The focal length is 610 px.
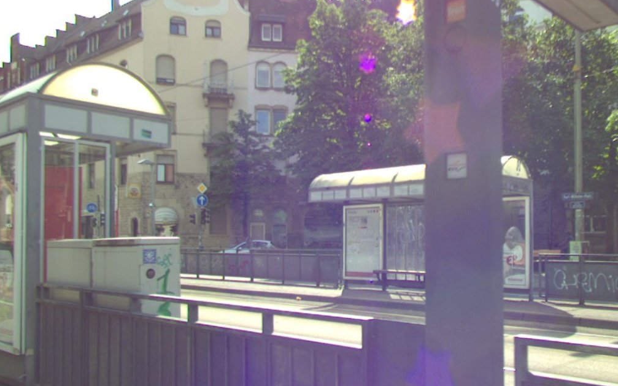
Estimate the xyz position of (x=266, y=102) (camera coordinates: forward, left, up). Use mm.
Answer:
(45619, 3058, 6410)

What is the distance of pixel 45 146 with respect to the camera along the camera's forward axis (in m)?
5.59

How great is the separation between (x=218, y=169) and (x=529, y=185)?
30.3 m

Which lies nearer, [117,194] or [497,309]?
[117,194]

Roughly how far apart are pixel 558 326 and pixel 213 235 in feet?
121

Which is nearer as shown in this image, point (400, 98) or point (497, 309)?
point (497, 309)

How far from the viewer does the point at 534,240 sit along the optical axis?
12.2 meters

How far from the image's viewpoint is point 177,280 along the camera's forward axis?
4.41m

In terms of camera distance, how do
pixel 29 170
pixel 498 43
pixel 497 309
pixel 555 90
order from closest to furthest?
pixel 498 43
pixel 29 170
pixel 497 309
pixel 555 90

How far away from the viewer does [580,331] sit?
29.8ft

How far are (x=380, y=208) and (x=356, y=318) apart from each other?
176 inches

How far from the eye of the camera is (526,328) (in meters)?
9.69

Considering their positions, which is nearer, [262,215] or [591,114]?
[591,114]

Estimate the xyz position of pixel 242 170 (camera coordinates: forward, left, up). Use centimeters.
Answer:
(4057, 430, 143)

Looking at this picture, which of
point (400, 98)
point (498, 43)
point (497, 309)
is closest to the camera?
point (498, 43)

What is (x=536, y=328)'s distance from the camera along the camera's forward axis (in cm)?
947

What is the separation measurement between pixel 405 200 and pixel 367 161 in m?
13.2

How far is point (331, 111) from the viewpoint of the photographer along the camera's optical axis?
28029mm

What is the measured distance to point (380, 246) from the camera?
1485 cm

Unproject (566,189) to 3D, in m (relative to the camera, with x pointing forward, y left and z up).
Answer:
(19.95, -8.67, 0.14)

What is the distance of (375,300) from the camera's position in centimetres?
1266

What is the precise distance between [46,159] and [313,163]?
22784 millimetres

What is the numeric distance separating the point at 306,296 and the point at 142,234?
979 cm
